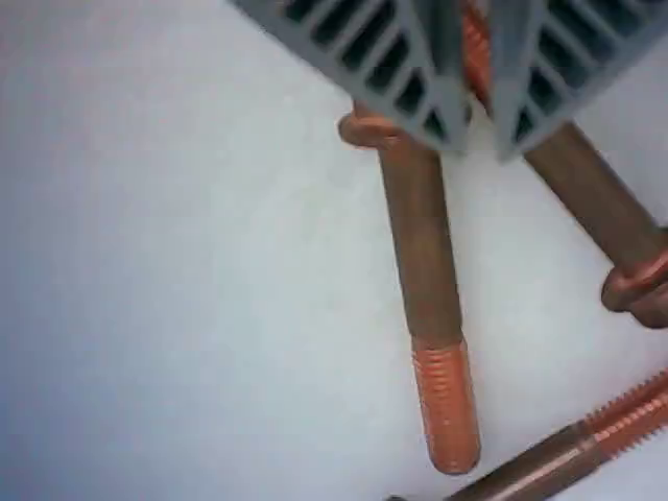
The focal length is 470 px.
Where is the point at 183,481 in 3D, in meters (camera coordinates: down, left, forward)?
(0.069, 0.041, 0.139)

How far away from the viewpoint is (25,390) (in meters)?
0.143

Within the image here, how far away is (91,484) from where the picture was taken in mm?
137

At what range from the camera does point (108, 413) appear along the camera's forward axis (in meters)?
0.142

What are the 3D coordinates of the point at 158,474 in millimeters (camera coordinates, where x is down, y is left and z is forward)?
(67, 48, 139)

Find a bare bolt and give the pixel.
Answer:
[595,223]

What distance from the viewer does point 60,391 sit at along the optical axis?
5.64 inches

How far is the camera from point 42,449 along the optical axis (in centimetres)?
13.9

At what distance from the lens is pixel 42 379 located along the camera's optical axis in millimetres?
144

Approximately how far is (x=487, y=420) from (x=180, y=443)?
0.090 metres

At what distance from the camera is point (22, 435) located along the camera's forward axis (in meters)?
0.140

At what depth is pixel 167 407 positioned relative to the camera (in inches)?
5.61
